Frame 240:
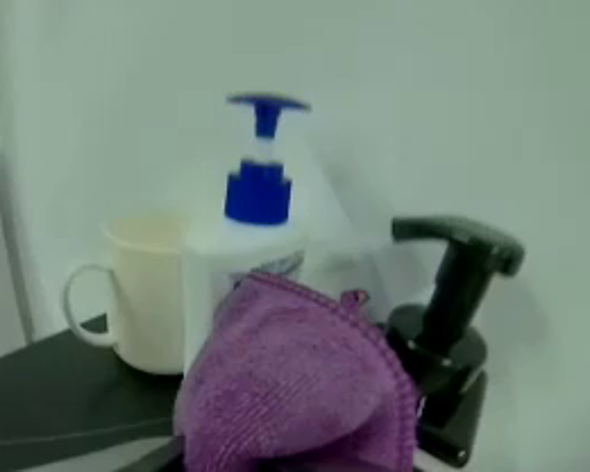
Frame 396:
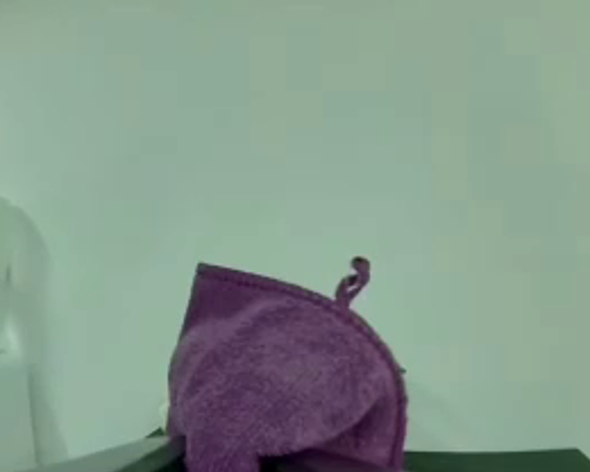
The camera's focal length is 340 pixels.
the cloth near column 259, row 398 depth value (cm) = 9.2
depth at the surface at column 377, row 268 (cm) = 60.7
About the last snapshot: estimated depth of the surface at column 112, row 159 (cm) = 74.1
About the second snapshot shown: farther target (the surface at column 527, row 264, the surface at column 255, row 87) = surface at column 255, row 87
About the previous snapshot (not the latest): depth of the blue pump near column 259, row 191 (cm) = 14.8
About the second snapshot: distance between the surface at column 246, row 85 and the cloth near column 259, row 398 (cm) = 70.2
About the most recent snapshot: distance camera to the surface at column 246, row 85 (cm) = 68.8
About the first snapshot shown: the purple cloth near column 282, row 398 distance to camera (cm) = 8.7
